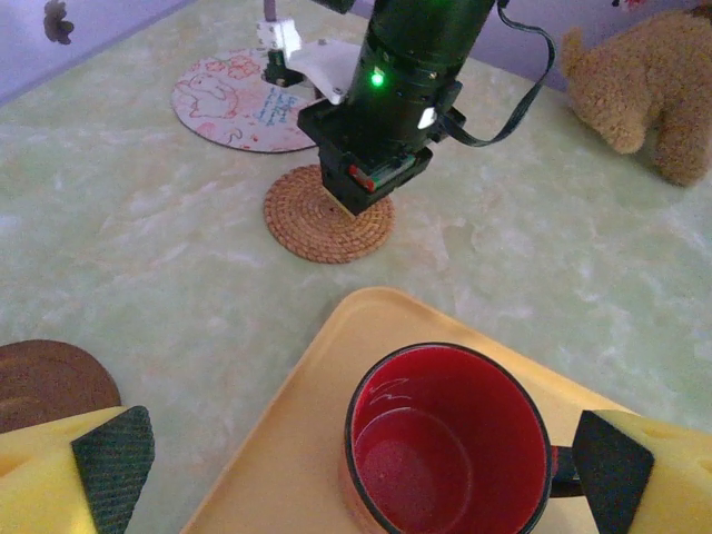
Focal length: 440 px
### Camera-frame coordinates of the red cup (x forward, y left, z up), in m?
(0.257, -0.056, -0.106)

